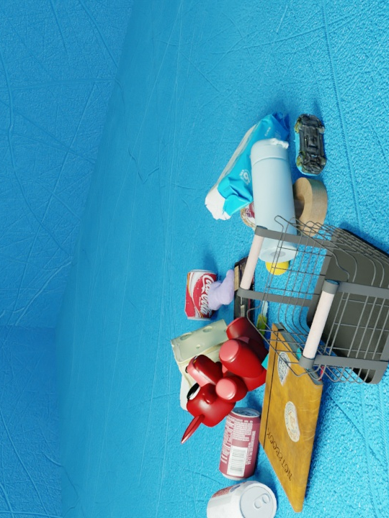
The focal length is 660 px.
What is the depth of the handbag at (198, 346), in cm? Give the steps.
Opposite edges: (174, 359), (227, 338)
True span across the view ≈ 10.9 cm
Span in the image = √((227 − 174)² + (359 − 338)²) = 57 px
Distance from the camera = focal length × true span / span in the image = 660 × 10.9 / 57 = 126.2 cm
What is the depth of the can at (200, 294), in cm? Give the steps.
Opposite edges: (202, 269), (197, 320)
True span across the view ≈ 10.9 cm
Span in the image = √((202 − 197)² + (320 − 269)²) = 51 px
Distance from the camera = focal length × true span / span in the image = 660 × 10.9 / 51 = 141.1 cm
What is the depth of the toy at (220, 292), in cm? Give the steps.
Opposite edges: (232, 269), (210, 309)
True span across the view ≈ 9.4 cm
Span in the image = √((232 − 210)² + (309 − 269)²) = 46 px
Distance from the camera = focal length × true span / span in the image = 660 × 9.4 / 46 = 134.9 cm
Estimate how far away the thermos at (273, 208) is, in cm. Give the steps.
Opposite edges: (267, 138), (279, 262)
True span across the view ≈ 20.1 cm
Span in the image = √((279 − 267)² + (262 − 138)²) = 125 px
Distance from the camera = focal length × true span / span in the image = 660 × 20.1 / 125 = 106.1 cm
